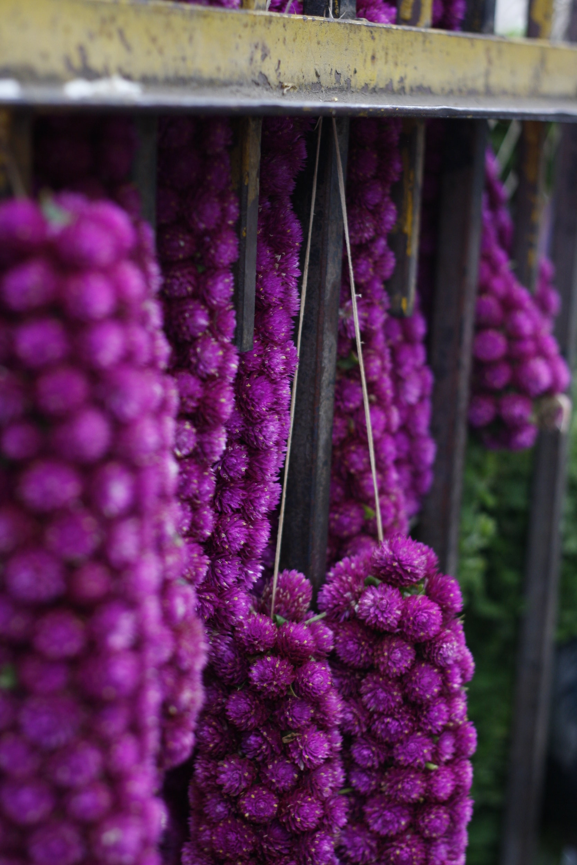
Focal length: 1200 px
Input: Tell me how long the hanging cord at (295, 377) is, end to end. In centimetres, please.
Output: 29.0 centimetres.
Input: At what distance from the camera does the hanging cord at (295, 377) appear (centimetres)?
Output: 69.7 centimetres.
